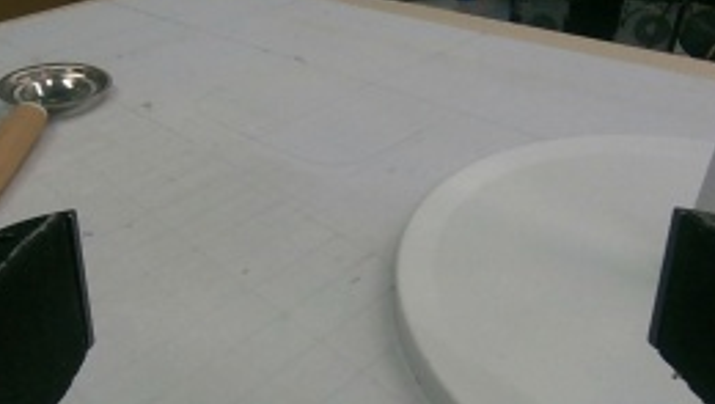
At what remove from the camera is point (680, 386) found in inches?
6.72

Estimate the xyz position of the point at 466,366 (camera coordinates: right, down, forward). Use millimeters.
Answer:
(31, 48, 176)

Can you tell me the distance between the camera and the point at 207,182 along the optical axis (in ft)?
0.964

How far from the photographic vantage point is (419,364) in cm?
18.3

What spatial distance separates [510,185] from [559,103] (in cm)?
12.1

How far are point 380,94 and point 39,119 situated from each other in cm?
20.6

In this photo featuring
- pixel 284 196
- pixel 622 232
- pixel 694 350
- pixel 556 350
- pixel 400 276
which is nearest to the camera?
pixel 694 350

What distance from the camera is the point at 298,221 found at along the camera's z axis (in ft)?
0.864

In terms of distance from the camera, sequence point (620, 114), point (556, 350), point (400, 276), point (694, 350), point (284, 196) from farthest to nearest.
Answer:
point (620, 114)
point (284, 196)
point (400, 276)
point (556, 350)
point (694, 350)

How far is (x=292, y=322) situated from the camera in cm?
21.0

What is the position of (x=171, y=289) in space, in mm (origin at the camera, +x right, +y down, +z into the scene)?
(-72, 34, 226)

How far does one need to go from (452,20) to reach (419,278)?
344 millimetres

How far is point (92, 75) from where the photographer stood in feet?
1.333

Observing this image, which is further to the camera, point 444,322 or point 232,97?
point 232,97

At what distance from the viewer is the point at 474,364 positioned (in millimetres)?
178

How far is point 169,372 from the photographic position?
191mm

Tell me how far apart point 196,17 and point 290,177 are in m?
0.323

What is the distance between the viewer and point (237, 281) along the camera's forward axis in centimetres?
22.9

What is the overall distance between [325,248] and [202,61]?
260 mm

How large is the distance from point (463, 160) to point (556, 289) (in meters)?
0.111

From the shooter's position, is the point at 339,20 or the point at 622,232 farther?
the point at 339,20

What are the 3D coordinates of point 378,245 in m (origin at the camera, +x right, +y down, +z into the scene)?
(0.008, 0.018, 0.246)
